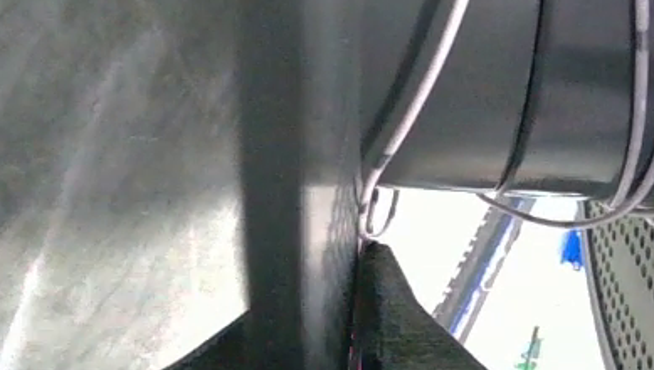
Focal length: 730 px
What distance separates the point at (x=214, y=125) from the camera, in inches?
7.2in
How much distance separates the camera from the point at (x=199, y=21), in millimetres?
164mm
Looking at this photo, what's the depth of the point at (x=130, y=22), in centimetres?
14.6cm
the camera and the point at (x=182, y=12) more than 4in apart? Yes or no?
yes
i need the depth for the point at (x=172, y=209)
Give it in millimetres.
179mm
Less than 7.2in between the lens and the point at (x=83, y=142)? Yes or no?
yes
